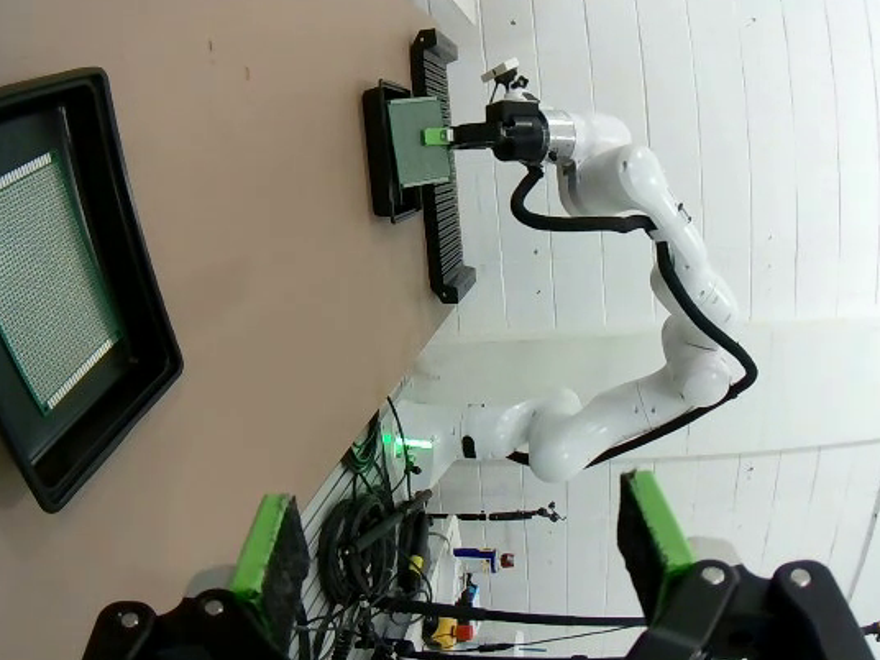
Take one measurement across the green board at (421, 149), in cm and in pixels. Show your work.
Physical size ~ 11.9 cm
Opposite edges: (414, 99), (427, 182)
Size in the image = sqrt((427 - 414)**2 + (182 - 99)**2) = 84 px
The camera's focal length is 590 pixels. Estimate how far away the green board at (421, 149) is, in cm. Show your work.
Depth = focal length * physical size / size in the image = 590 * 11.9 / 84 = 83.6 cm
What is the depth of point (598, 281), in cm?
219.5
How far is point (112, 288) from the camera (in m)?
0.306
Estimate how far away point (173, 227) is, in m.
0.369
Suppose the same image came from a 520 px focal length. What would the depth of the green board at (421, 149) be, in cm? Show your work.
Depth = focal length * physical size / size in the image = 520 * 11.9 / 84 = 73.7 cm
